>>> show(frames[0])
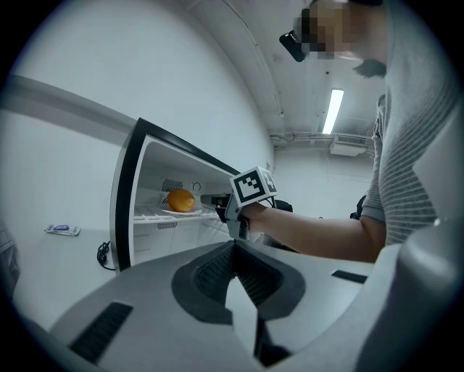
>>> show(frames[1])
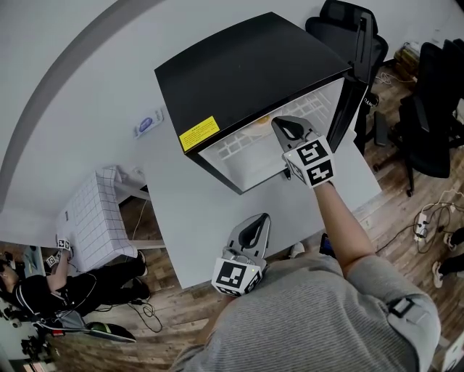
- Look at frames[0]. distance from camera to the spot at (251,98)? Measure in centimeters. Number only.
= 183.9
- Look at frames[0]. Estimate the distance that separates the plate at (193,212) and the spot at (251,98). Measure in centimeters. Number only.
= 241.9
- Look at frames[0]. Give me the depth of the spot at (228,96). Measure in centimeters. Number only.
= 127.1
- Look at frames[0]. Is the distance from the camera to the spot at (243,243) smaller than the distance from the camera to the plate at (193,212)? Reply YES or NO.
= YES
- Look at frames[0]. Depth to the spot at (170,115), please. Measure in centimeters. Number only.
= 70.3
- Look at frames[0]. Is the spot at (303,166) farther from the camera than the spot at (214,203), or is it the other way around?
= spot at (303,166)
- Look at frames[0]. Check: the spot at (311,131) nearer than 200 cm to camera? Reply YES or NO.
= NO
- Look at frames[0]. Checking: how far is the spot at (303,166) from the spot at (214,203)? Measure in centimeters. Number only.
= 366.3
